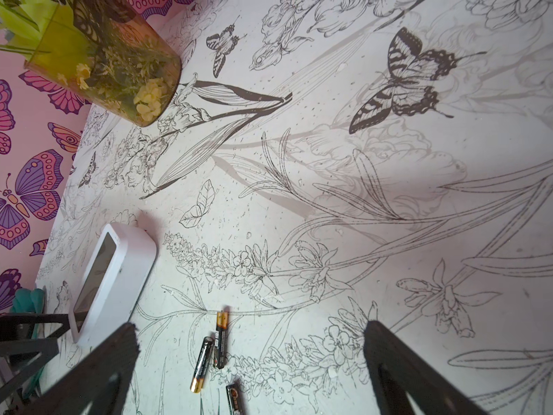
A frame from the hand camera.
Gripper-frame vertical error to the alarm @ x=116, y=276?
0.105m down
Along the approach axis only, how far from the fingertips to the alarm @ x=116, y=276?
0.144m
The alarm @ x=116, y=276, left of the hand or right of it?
left
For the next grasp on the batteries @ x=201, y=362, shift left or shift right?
left
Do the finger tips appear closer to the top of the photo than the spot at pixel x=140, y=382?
yes
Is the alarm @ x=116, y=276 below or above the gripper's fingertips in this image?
above
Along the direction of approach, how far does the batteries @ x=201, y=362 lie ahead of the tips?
0.069m
